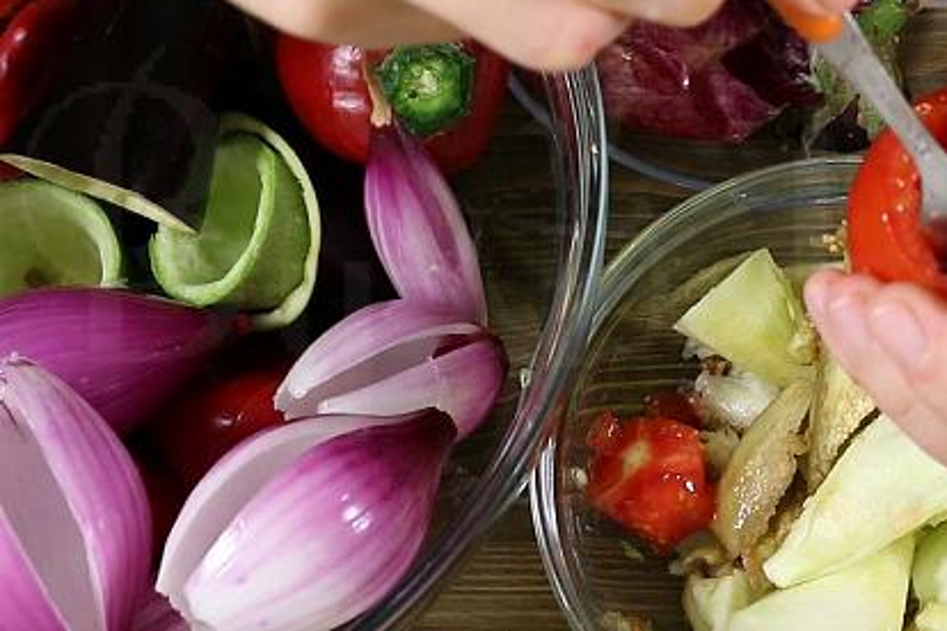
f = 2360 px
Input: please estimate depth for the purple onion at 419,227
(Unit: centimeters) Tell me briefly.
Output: 61.9 centimeters, roughly.
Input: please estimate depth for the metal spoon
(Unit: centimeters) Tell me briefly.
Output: 47.8 centimeters, roughly.
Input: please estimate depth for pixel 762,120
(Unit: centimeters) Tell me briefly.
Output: 69.2 centimeters, roughly.
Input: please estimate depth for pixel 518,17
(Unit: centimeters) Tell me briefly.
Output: 44.3 centimeters, roughly.
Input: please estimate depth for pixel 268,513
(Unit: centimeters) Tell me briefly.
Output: 57.6 centimeters, roughly.
